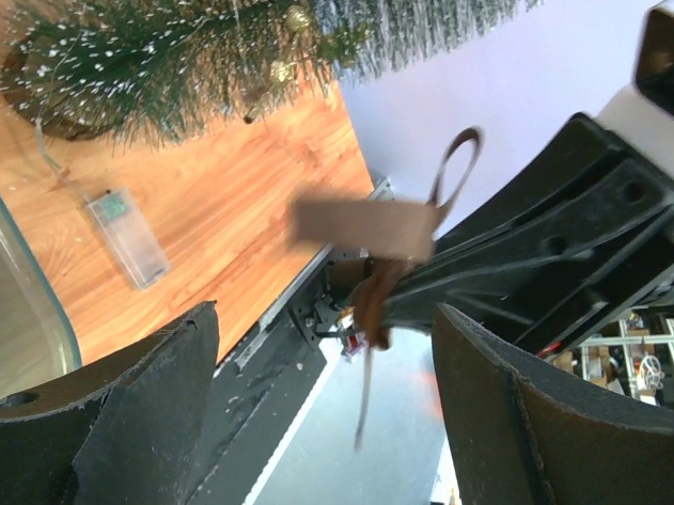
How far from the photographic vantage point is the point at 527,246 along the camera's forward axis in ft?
0.605

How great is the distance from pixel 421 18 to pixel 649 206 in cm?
15.3

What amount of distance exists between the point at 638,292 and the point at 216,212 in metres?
0.370

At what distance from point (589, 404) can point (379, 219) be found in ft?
0.265

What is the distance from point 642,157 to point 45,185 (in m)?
0.353

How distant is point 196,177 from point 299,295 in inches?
7.41

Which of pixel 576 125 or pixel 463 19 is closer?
pixel 576 125

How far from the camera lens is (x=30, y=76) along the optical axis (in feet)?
0.842

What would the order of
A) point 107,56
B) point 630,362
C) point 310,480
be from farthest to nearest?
point 630,362 → point 310,480 → point 107,56

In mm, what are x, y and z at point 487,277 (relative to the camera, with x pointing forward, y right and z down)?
(190, 61, 10)

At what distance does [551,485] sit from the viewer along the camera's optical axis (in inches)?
2.79

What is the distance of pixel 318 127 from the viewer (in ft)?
2.189

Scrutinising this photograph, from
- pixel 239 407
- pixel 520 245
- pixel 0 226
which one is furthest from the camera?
pixel 239 407

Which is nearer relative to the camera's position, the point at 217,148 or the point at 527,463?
the point at 527,463

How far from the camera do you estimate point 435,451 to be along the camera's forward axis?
85.5 cm

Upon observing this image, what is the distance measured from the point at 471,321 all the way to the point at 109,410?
89mm

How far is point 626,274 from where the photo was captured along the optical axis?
195mm

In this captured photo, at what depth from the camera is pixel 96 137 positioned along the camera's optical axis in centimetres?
35.1

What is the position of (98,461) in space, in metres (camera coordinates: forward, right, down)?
(0.069, -0.036, 0.032)

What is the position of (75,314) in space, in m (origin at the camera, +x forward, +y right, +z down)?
(0.323, -0.186, 0.044)

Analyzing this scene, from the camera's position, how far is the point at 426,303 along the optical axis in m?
0.192

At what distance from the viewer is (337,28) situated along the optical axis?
0.248m
